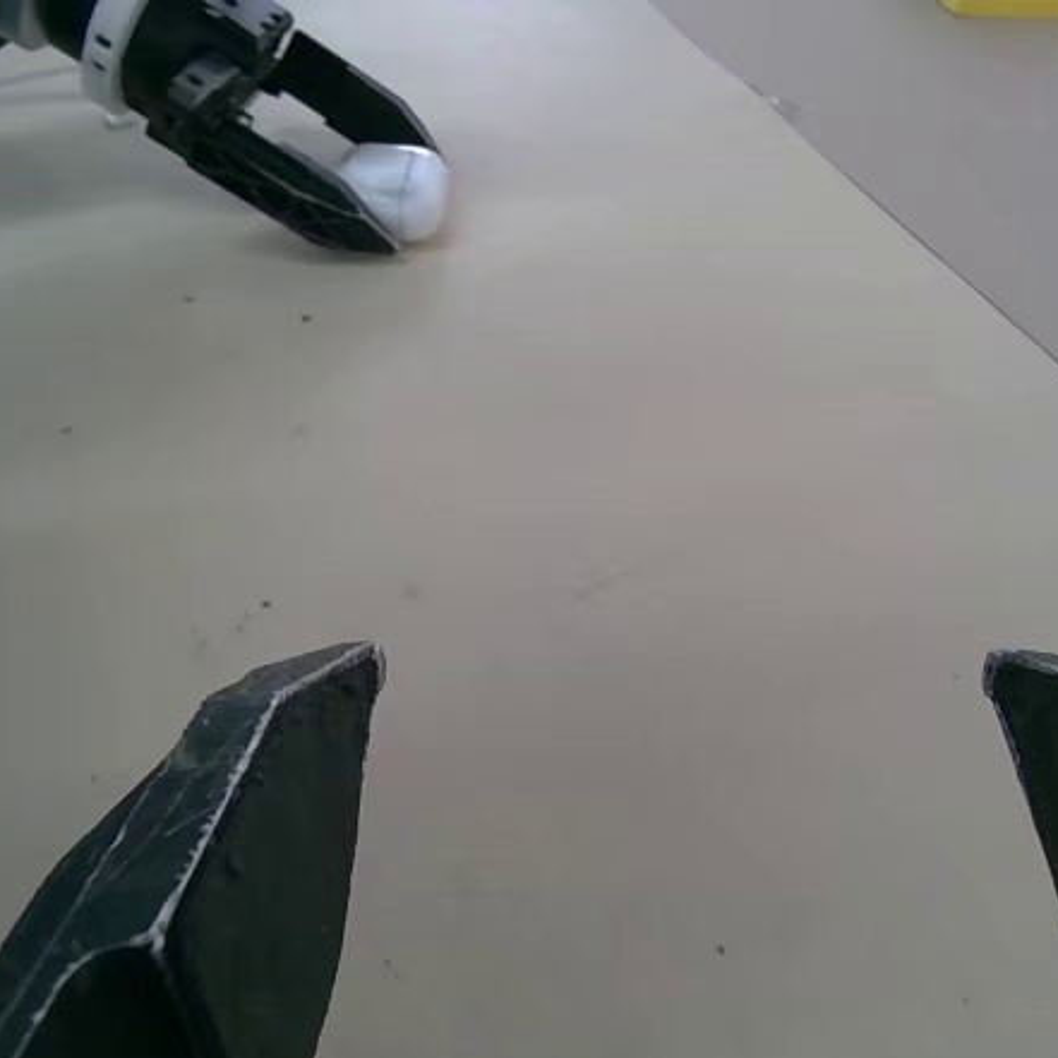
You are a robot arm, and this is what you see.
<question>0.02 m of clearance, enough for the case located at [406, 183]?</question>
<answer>no</answer>
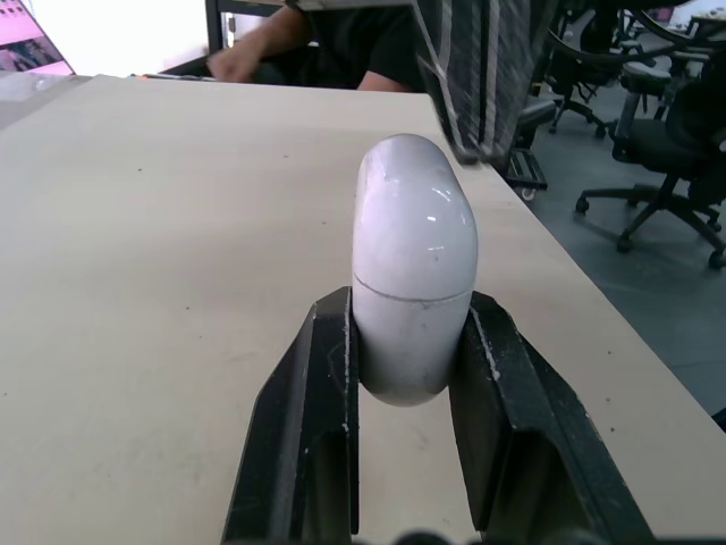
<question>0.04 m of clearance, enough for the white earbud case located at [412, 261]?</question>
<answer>yes</answer>
